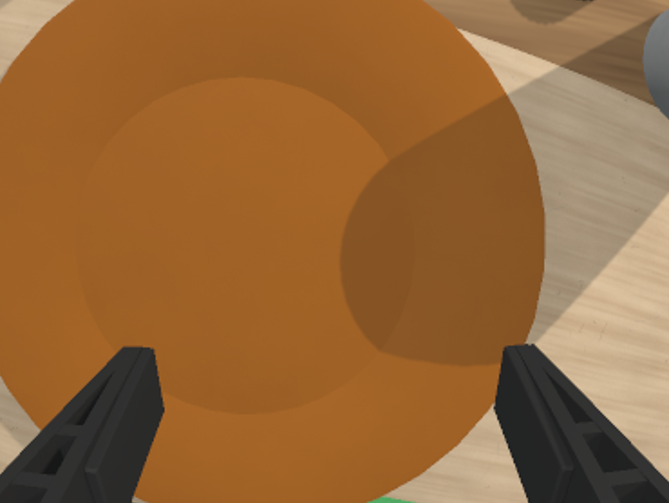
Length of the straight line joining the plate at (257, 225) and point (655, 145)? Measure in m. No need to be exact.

0.19

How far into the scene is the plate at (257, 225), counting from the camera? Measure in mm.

251

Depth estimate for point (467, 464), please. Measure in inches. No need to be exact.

11

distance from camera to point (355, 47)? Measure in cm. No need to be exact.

23

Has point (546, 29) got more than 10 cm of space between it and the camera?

yes

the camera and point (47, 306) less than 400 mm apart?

yes

